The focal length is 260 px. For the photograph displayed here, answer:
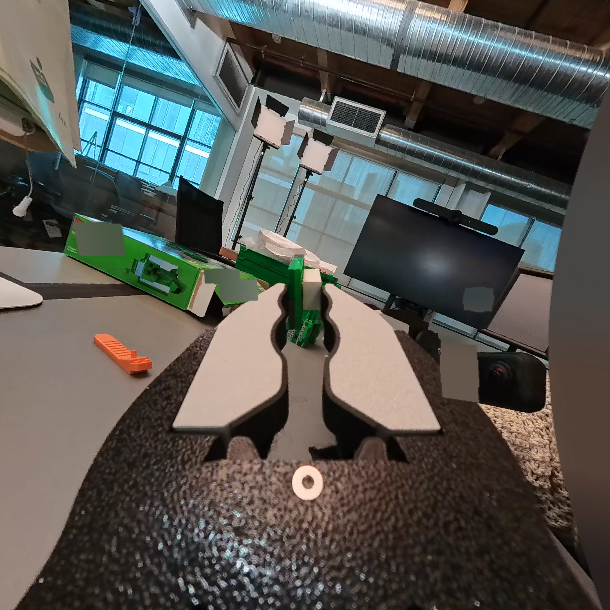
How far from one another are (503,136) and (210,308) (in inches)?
171.14

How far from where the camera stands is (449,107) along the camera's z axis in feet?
10.339

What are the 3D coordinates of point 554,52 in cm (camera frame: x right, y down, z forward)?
(175.5, -177.5, 180.2)

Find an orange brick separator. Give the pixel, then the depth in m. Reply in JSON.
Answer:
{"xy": [124, 355], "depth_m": 0.233}

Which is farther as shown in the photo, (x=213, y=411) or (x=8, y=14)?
(x=8, y=14)

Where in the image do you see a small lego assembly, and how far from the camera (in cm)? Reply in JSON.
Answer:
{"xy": [308, 289], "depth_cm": 13.2}

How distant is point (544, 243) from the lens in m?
3.952

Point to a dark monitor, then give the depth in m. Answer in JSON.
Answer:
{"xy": [429, 265], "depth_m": 2.894}

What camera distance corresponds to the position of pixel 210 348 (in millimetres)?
86

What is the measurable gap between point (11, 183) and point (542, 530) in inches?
135.11

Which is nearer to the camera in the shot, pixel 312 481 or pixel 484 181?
pixel 312 481

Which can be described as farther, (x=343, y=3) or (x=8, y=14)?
(x=343, y=3)

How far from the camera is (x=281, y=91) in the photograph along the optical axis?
12.762ft

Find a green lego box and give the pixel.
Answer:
(132,260)

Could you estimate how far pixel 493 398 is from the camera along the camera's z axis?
0.687 ft

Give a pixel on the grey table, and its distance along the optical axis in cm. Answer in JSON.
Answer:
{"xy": [66, 396], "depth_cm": 17.4}

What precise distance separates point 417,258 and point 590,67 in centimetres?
174.0

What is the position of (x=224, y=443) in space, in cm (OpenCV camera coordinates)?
(-2.0, 3.4, 6.3)

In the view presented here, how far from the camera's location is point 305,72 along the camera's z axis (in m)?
3.580

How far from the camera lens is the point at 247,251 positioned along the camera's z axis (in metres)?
0.754

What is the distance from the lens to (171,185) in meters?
4.432

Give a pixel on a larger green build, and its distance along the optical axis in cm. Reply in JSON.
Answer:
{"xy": [260, 265], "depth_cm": 73.8}

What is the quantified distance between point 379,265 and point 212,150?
331.3cm
